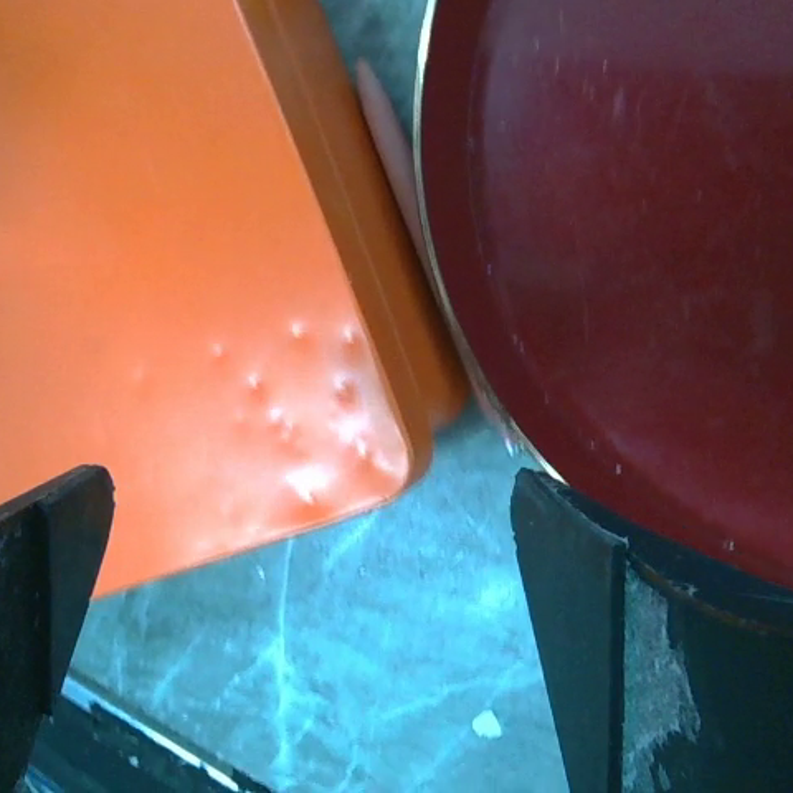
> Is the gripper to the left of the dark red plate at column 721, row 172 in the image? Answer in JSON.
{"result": true}
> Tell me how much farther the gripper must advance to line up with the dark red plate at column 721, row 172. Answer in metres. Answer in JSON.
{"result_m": 0.101}
